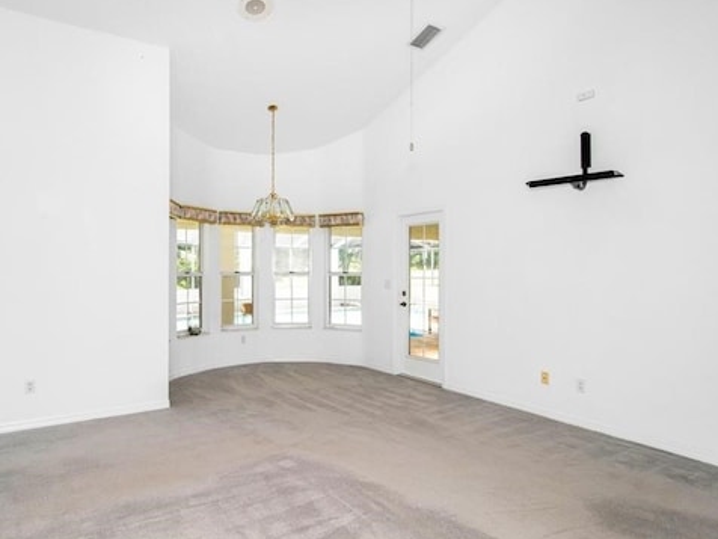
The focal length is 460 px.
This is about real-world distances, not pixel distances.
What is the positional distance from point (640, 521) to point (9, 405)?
463cm

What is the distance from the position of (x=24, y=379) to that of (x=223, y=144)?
3.91 m

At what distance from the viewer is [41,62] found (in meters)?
3.80

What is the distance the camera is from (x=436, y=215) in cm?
568

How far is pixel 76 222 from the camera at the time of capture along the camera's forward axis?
400cm

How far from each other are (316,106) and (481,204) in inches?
96.8

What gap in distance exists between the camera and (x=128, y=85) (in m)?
4.26

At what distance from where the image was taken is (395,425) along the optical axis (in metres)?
4.23

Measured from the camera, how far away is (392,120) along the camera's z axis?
621 cm

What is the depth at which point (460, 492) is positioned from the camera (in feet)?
9.76

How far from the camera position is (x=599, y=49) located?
4.17 m

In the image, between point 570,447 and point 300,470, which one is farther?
point 570,447

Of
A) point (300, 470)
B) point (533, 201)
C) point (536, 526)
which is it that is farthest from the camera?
point (533, 201)

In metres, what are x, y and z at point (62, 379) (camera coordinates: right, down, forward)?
(-2.68, 1.00, 3.96)

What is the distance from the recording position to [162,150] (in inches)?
176

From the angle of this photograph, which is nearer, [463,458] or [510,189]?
[463,458]

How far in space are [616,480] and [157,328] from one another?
397cm

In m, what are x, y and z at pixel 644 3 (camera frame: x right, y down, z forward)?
(2.24, -2.10, 3.88)

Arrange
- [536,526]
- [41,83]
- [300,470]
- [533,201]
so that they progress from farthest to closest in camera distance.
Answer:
1. [533,201]
2. [41,83]
3. [300,470]
4. [536,526]

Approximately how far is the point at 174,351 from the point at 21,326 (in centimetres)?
219

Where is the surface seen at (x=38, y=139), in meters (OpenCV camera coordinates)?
(-2.81, -1.14, 3.79)

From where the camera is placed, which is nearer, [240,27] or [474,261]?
[240,27]

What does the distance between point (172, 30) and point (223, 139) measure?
209cm
